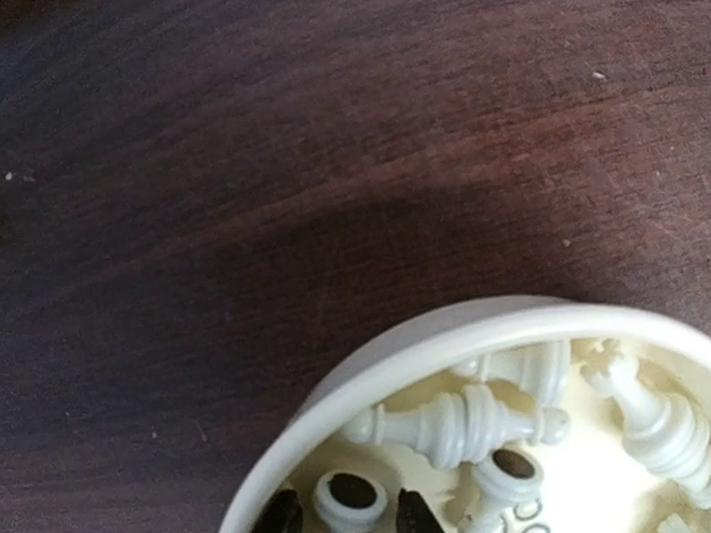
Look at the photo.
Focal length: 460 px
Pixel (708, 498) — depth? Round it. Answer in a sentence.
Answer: The camera is separated from pixel (708, 498) by 8 cm.
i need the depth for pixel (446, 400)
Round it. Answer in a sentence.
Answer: The distance from the camera to pixel (446, 400) is 9 cm.
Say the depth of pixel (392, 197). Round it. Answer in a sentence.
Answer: Looking through the camera, pixel (392, 197) is about 10 cm away.
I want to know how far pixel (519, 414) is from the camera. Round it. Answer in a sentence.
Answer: Pixel (519, 414) has a depth from the camera of 8 cm.
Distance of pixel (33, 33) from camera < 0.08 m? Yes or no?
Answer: No.
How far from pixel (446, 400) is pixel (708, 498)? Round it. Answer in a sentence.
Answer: The distance of pixel (708, 498) from pixel (446, 400) is about 7 cm.
